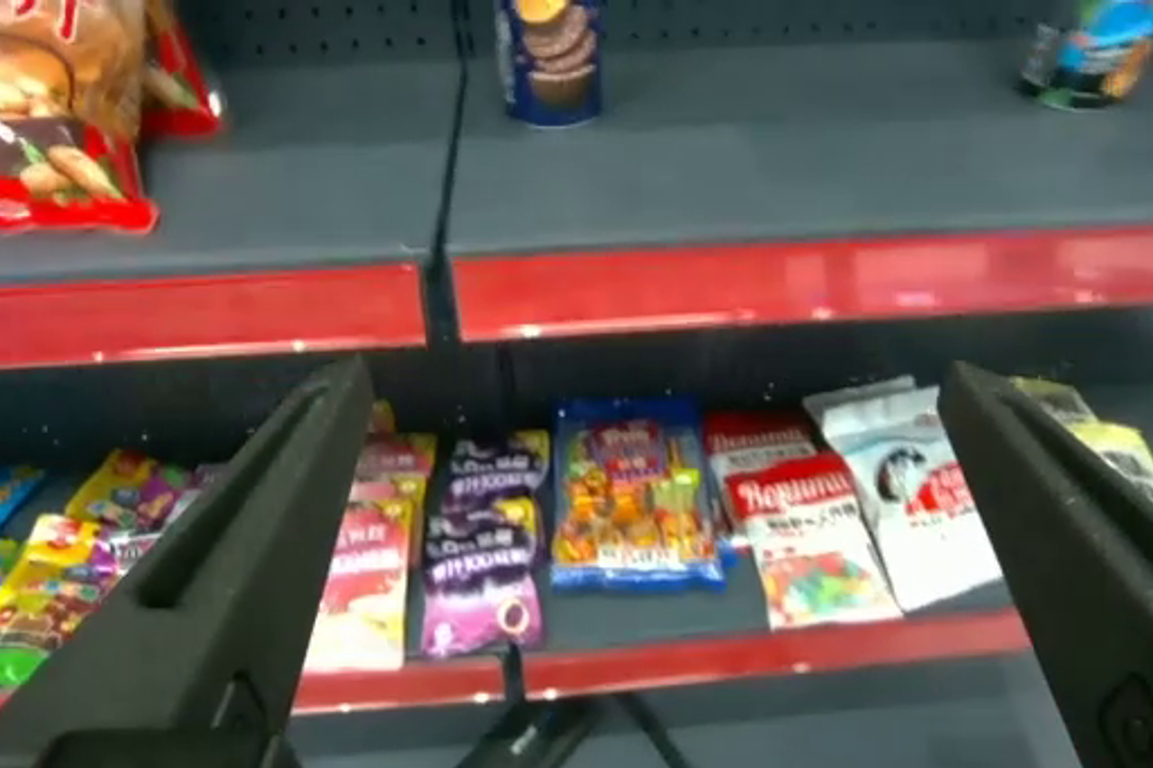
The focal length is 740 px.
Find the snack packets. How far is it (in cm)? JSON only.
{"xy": [631, 498], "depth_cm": 71.6}
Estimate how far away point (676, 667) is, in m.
0.655
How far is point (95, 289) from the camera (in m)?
0.360
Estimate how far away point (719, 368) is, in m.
0.816
